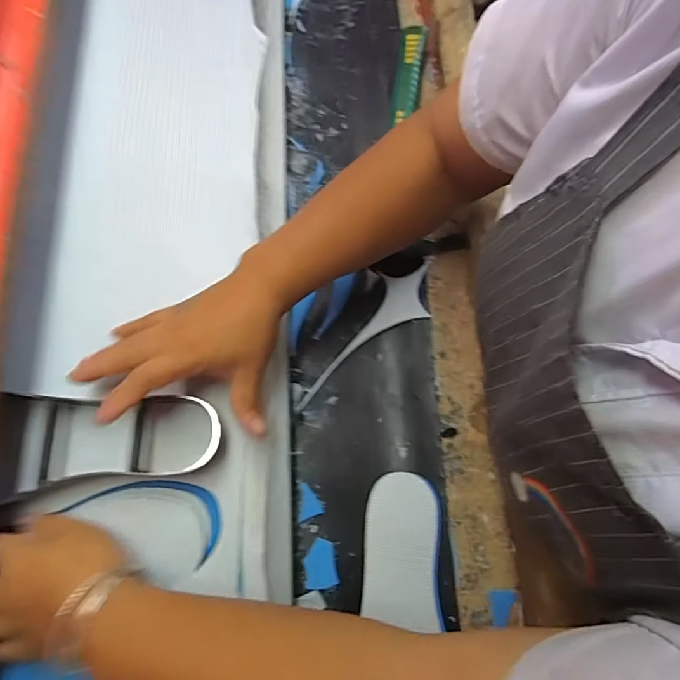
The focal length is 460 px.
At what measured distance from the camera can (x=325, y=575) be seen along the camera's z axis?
1.317ft

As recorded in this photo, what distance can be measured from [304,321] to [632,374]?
0.311m

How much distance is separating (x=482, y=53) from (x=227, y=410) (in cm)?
32.3

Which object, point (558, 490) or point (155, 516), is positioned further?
point (155, 516)

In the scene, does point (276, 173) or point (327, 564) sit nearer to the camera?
point (327, 564)

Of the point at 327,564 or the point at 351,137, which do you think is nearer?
the point at 327,564

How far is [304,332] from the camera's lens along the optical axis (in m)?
0.472

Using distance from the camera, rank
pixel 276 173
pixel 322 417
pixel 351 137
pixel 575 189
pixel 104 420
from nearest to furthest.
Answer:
pixel 575 189
pixel 104 420
pixel 322 417
pixel 276 173
pixel 351 137

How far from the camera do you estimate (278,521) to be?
0.376m

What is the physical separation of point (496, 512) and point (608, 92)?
13.14 inches

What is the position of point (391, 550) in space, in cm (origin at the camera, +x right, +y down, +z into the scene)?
(4.5, 18.4, 40.1)

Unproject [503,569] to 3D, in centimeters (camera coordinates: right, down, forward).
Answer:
(14.1, 19.7, 39.6)

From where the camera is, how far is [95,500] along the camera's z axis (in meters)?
0.372

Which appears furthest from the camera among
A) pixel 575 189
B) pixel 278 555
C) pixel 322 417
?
pixel 322 417

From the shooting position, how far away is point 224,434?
38.5 centimetres

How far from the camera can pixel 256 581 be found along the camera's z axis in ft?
1.150

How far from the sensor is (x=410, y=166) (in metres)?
0.359

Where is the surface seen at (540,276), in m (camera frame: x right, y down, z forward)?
(0.111, -0.035, 0.254)

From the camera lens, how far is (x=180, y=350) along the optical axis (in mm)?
344

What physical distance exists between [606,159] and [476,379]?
264 millimetres

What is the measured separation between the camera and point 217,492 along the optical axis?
379 mm

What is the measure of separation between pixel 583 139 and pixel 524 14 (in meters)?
0.108

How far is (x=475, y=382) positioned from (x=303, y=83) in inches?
16.33
